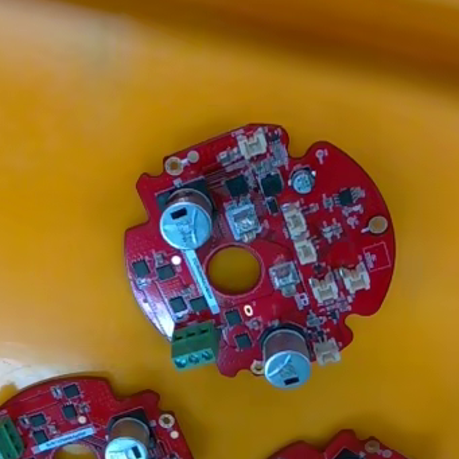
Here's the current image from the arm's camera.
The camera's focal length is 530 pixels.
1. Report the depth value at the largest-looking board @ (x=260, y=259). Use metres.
0.181
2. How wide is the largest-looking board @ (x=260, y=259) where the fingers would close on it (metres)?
0.091
